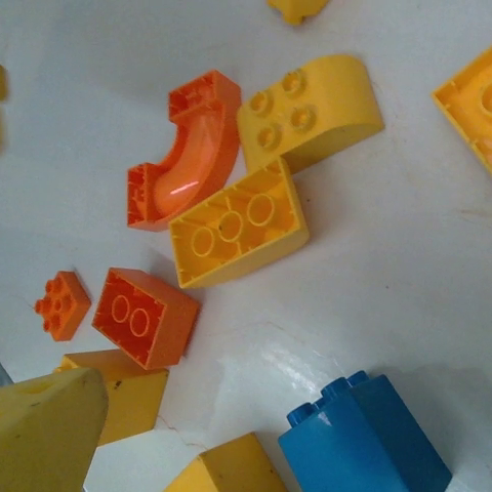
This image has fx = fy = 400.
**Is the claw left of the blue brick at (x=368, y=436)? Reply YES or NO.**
YES

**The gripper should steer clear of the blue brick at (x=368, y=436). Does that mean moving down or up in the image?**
up

